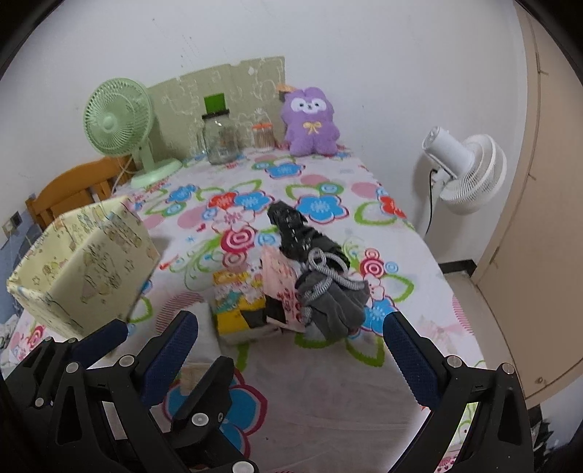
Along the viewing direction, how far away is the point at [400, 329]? 9.0 centimeters
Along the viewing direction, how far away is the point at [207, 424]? 6.2 centimeters
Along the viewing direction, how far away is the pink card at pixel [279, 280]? 19.0 centimeters
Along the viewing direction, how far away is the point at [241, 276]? 20.1 centimeters
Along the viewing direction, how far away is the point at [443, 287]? 19.4 centimeters
